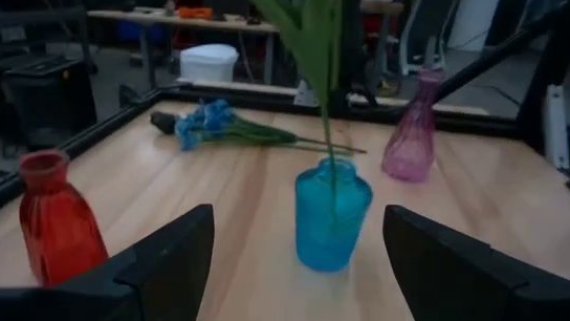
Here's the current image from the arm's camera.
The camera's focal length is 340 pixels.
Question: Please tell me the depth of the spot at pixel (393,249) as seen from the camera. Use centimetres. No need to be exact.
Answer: Roughly 10 centimetres from the viewpoint.

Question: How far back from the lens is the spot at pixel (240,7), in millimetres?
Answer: That's 3157 millimetres.

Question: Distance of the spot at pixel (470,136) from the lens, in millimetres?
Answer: About 648 millimetres from the camera.

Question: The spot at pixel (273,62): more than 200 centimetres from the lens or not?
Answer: yes

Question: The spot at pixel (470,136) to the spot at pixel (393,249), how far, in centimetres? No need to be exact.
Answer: It's about 64 centimetres.

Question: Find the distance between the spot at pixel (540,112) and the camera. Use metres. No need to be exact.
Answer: That's 0.61 metres.

